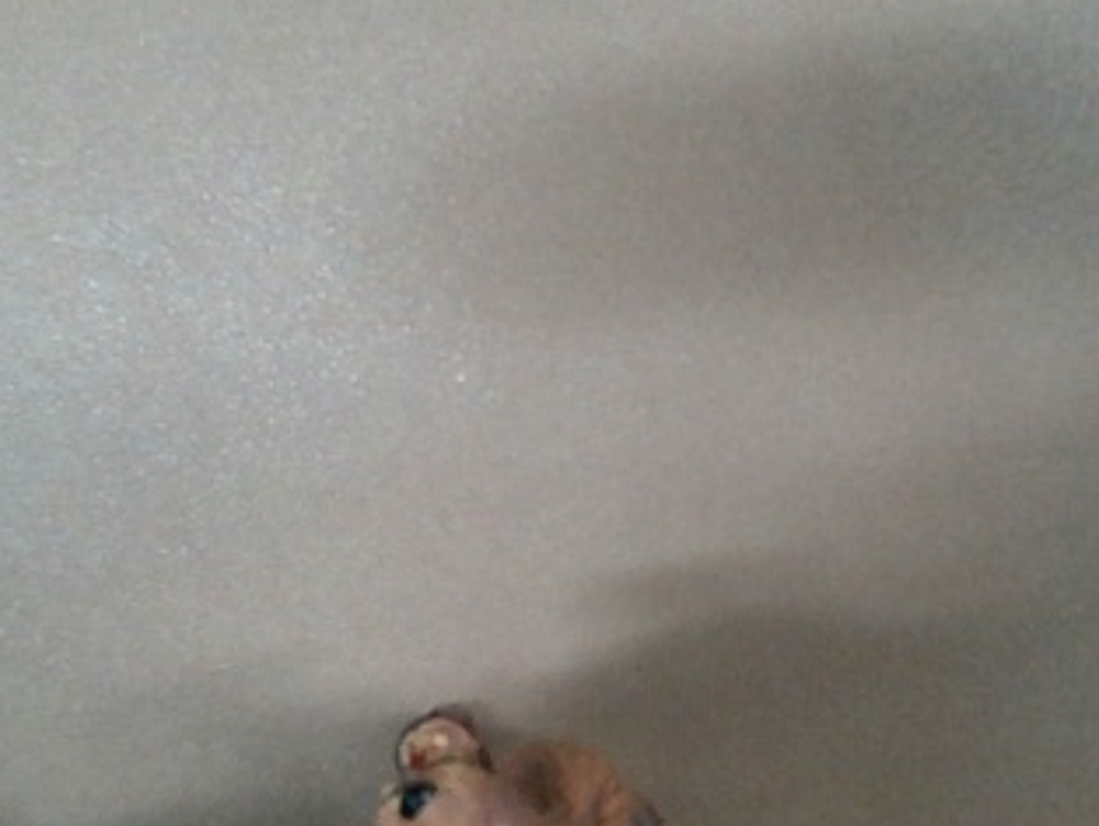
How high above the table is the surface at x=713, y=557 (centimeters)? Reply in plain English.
Its height is 0.0cm.
